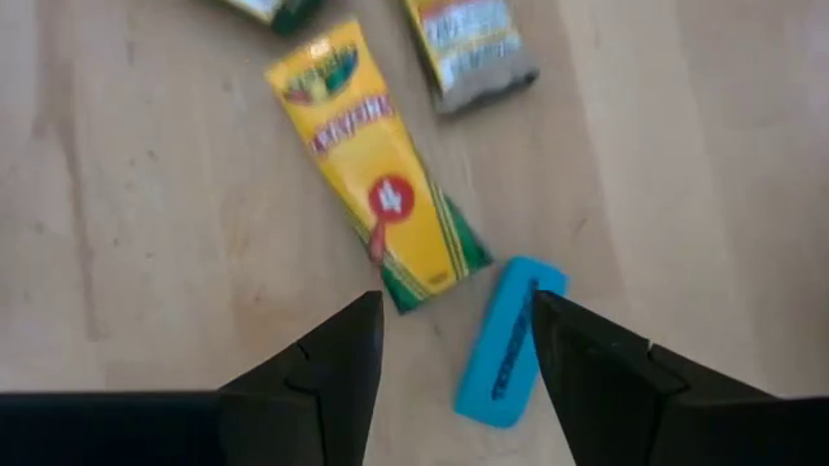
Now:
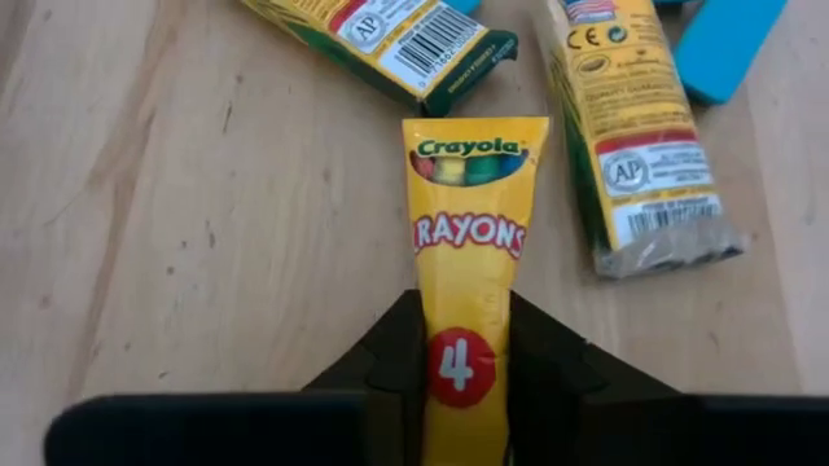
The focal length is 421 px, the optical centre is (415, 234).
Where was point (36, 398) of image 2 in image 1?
[61, 291]
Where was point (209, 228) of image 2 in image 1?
[145, 145]
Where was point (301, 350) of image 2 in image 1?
[241, 215]
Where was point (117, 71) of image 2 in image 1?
[18, 33]
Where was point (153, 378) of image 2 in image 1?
[141, 259]
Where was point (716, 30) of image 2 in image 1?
out of view
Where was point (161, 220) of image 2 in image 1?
[105, 148]
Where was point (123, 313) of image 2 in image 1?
[102, 221]
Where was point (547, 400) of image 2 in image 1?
on the gripper
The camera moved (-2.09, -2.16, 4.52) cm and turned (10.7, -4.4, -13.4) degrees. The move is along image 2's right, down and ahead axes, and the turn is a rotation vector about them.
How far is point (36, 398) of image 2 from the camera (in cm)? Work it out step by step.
Same point in image 1: (61, 291)
Lens distortion: small
With the camera's turn undone = (61, 291) rotated by (-10.7, 4.4, 13.4) degrees = (93, 289)
Disparity in y = 289 - 398 = -109 px
Pixels from centre = 289 - 234 = 55 px
Depth = (focal length · move down - pixels from centre · move ahead) / disparity = (421 · (-2.16) - 55 · 4.52) / (-109) = (-909.36 - 248.6) / (-109) = -1157.96 / (-109) = 10.6 cm
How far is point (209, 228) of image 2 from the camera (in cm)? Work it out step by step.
Same point in image 1: (145, 145)
Lens distortion: small
With the camera's turn undone = (145, 145) rotated by (-10.7, 4.4, 13.4) degrees = (213, 175)
Disparity in y = 175 - 228 = -53 px
Pixels from centre = 175 - 234 = -59 px
Depth = (focal length · move down - pixels from centre · move ahead) / disparity = (421 · (-2.16) - (-59) · 4.52) / (-53) = (-909.36 - (-266.68)) / (-53) = -642.68 / (-53) = 12.1 cm
